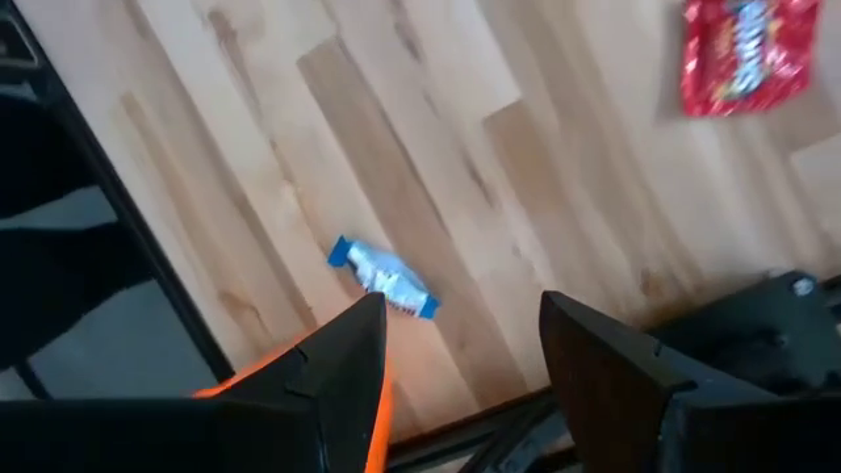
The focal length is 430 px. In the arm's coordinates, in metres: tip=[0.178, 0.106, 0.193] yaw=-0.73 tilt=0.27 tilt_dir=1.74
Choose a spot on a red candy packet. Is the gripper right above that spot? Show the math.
Red candy packet: at (749, 34)
Where the gripper would land: (503, 209)
Offset right in the picture ≈ 0.141 m
Offset up in the picture ≈ 0.110 m
Picture right, in the arm's axes = (cos(yaw), sin(yaw)) = (cos(-0.73), sin(-0.73)) = (0.745, -0.667)
Picture up, in the arm's axes = (-sin(yaw), cos(yaw)) = (0.667, 0.745)
Move = offset right × picture right + offset up × picture up = 0.141 × (0.745, -0.667) + 0.110 × (0.667, 0.745) = (0.178, -0.012) m
New position = tip + move = (0.178, 0.106) + (0.178, -0.012) = (0.356, 0.094) m
Distance to move = √(0.178² + (-0.012)²) = 0.178 m
Lined up (within 0.02 m)? 0.178 ≥ 0.02, so no
